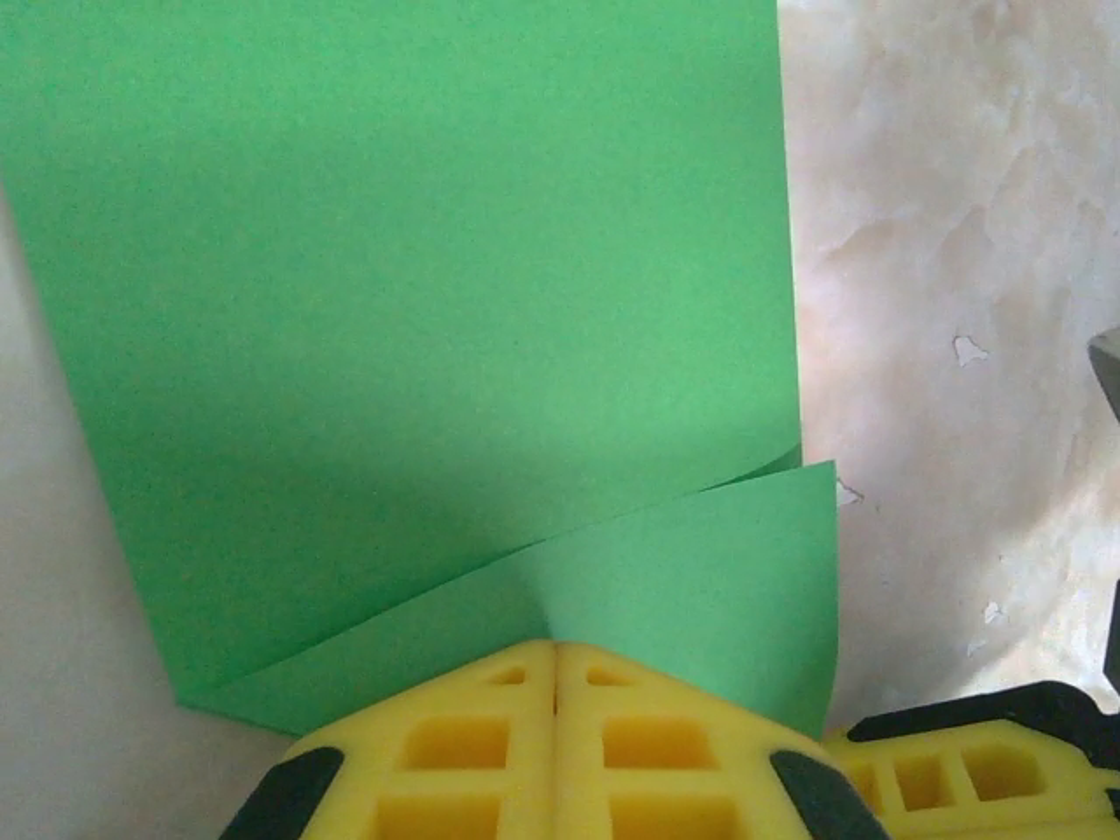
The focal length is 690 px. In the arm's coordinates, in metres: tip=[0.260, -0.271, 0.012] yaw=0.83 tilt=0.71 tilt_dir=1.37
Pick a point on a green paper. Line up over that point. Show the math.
Green paper: at (709, 587)
Spot straight below the gripper: (546, 672)
Error right in the picture ≈ 0.032 m
Error up in the picture ≈ 0.006 m
Picture right, in the arm's axes = (cos(yaw), sin(yaw)) = (cos(0.83), sin(0.83)) = (0.675, 0.738)
Picture up, in the arm's axes = (-sin(yaw), cos(yaw)) = (-0.738, 0.675)
Move = error right × picture right + error up × picture up = 0.032 × (0.675, 0.738) + 0.006 × (-0.738, 0.675) = (0.017, 0.028) m
New position = tip + move = (0.260, -0.271) + (0.017, 0.028) = (0.277, -0.243) m
Distance to move = √(0.017² + 0.028²) = 0.033 m
Lined up already (within 0.02 m)? 0.033 ≥ 0.02, so no
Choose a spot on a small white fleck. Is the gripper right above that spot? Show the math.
Small white fleck: at (966, 349)
Spot straight below the gripper: (546, 672)
Error right in the picture ≈ 0.112 m
Error up in the picture ≈ 0.045 m
Picture right, in the arm's axes = (cos(yaw), sin(yaw)) = (cos(0.83), sin(0.83)) = (0.675, 0.738)
Picture up, in the arm's axes = (-sin(yaw), cos(yaw)) = (-0.738, 0.675)
Move = error right × picture right + error up × picture up = 0.112 × (0.675, 0.738) + 0.045 × (-0.738, 0.675) = (0.042, 0.113) m
New position = tip + move = (0.260, -0.271) + (0.042, 0.113) = (0.302, -0.158) m
Distance to move = √(0.042² + 0.113²) = 0.121 m
Lined up (within 0.02 m)? 0.121 ≥ 0.02, so no
